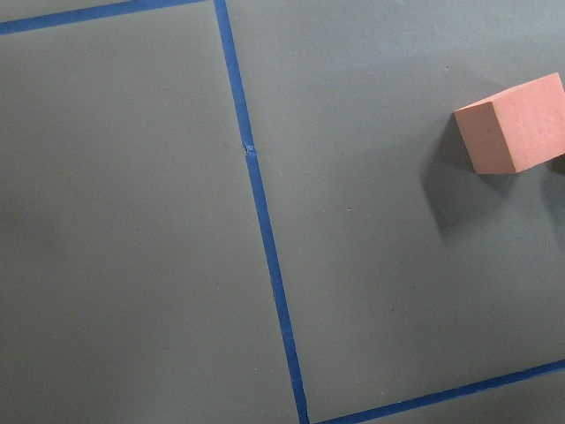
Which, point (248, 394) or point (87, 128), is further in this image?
point (248, 394)

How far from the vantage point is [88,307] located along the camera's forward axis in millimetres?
353

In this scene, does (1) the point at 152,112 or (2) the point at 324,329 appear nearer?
(1) the point at 152,112

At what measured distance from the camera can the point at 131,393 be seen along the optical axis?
0.361 m

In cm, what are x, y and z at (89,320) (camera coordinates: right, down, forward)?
(-16.7, 9.1, 35.4)

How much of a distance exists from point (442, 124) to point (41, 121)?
34.8cm

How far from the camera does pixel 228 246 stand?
36.2cm

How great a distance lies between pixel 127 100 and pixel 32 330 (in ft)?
0.699

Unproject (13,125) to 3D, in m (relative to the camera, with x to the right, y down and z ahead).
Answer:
(-0.223, -0.073, 0.339)

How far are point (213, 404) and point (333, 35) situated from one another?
1.127ft

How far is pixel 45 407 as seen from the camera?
35.5 cm

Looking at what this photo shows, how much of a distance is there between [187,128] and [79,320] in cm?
18.9

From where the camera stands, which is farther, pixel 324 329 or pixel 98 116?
pixel 324 329

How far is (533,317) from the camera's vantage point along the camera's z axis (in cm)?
39.3

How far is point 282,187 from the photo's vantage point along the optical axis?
363 millimetres

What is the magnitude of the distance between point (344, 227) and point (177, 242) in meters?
0.148

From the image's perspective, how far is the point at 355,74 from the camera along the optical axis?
0.364m

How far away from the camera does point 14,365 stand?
35.0 cm

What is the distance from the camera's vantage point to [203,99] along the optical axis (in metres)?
0.352

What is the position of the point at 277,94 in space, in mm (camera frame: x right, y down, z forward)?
(-5, -105, 358)

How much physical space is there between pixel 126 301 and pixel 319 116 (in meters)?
0.233
